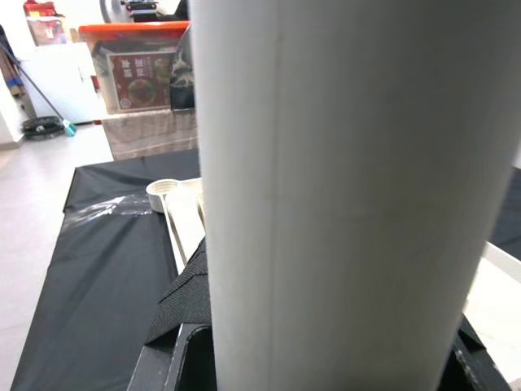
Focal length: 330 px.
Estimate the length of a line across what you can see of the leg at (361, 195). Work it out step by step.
True size ≈ 4.4 cm
Opposite edges: (204, 195), (504, 195)
Apparent size = 504 − 204 = 300 px
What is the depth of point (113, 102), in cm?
115.8
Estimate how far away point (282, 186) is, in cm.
4.4
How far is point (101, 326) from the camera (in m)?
0.353
